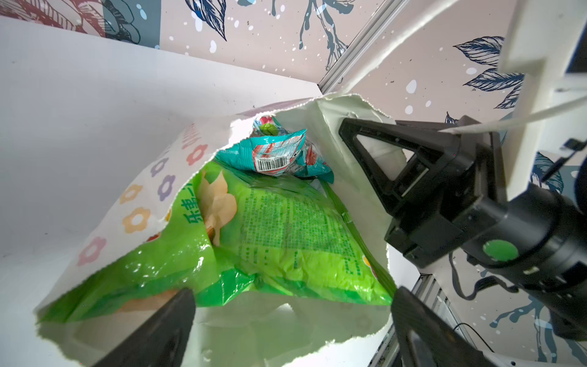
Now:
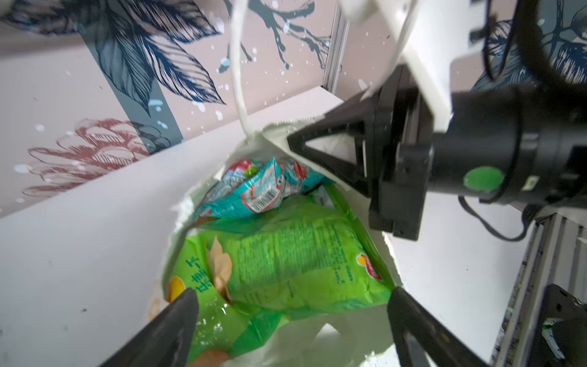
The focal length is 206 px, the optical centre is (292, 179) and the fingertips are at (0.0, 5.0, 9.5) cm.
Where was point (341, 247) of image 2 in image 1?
[349, 242]
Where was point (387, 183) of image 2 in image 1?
[443, 218]
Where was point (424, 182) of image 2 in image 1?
[478, 233]
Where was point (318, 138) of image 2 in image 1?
[374, 139]
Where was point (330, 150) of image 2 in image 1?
[375, 154]
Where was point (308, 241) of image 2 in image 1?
[321, 223]
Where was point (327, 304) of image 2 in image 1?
[326, 288]
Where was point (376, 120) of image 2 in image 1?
[454, 160]
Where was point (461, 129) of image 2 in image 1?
[514, 205]
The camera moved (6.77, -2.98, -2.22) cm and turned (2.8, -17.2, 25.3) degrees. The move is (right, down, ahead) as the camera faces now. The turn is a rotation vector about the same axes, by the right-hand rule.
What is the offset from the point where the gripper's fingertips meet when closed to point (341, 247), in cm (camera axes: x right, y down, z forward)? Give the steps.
Match in image 1: (349, 242)
Lens distortion: small
Without the rotation = (349, 242) rotated by (-2.8, 17.2, -25.3) degrees = (453, 213)
Parallax in x = 453 - 341 = 112 px
Pixels from centre = 453 - 292 = 161 px
Depth = (focal length × move right - pixels from centre × move ahead) / parallax = (206 × 6.77 - 161 × (-2.22)) / 112 = (1394.62 - (-357.42)) / 112 = 1752.04 / 112 = 15.6 cm
Right of the camera ≈ 3.8 cm
Down from the camera ≈ 4.8 cm
From the fingertips = (right, down, depth) - fingertips = (3.8, 4.8, 15.6) - (0.0, 5.0, 9.5) = (3.8, -0.2, 6.1) cm
Between the fingers? no
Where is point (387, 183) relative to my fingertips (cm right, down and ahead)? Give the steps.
Match in image 1: (443, 218)
Lens distortion: small
Without the rotation = (443, 218) rotated by (-2.8, 17.2, -25.3) degrees = (575, 134)
Parallax in x = 575 - 387 = 188 px
Pixels from centre = 575 - 292 = 283 px
Depth = (focal length × move right - pixels from centre × move ahead) / parallax = (206 × 6.77 - 283 × (-2.22)) / 188 = (1394.62 - (-628.26)) / 188 = 2022.88 / 188 = 10.8 cm
Right of the camera = (x - centre x) × depth / focal length = (387 - 292) × 10.8 / 206 = 5.0 cm
Down from the camera = (y - centre y) × depth / focal length = (183 - 179) × 10.8 / 206 = 0.2 cm
From the fingertips = (right, down, depth) - fingertips = (5.0, 0.2, 10.8) - (0.0, 5.0, 9.5) = (5.0, -4.8, 1.3) cm
Between the fingers? no
